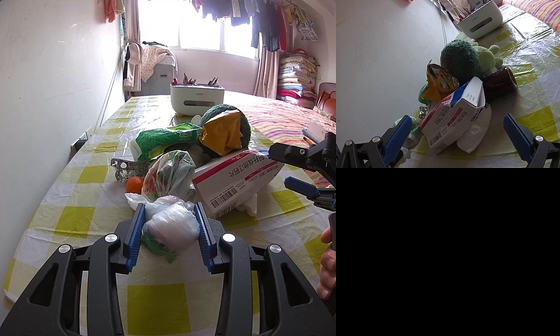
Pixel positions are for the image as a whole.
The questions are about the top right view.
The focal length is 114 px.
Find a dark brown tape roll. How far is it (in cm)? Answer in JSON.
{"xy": [500, 83], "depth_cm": 16.3}
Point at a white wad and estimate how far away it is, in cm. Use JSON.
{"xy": [476, 132], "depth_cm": 14.9}
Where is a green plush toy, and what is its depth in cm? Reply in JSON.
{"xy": [461, 59], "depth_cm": 17.7}
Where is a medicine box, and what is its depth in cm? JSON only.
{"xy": [453, 120], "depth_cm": 14.3}
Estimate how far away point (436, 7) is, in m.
1.36
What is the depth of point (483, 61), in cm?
19.5
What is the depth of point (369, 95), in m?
0.48
